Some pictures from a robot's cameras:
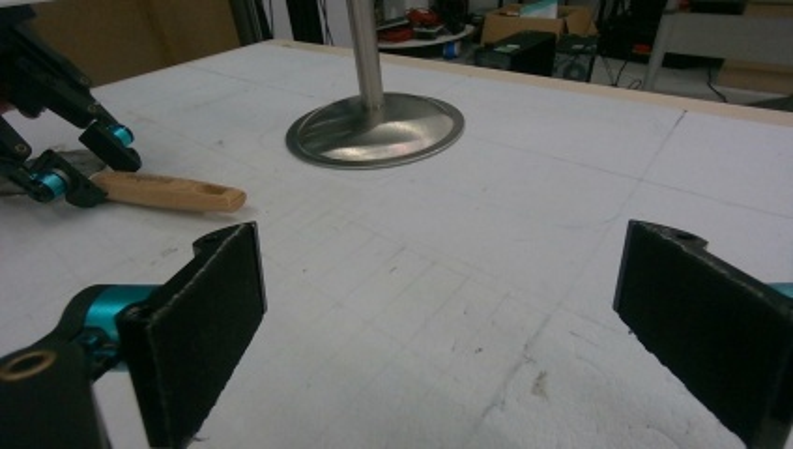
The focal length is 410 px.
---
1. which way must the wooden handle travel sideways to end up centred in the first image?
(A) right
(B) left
A
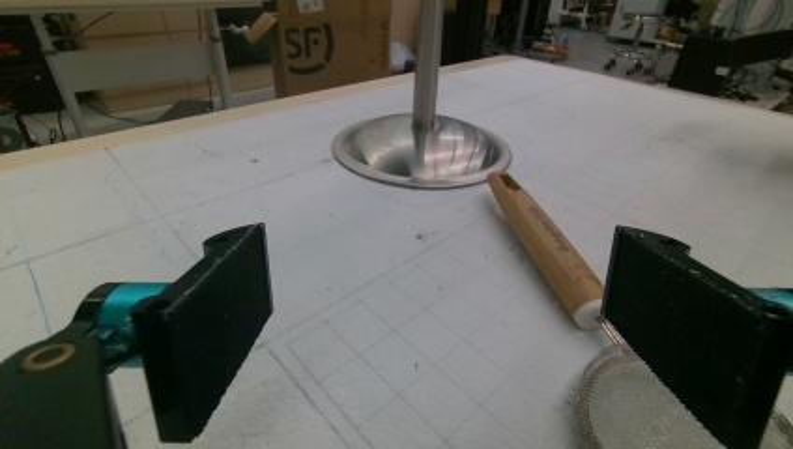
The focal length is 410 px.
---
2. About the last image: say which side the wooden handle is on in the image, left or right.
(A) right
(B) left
A
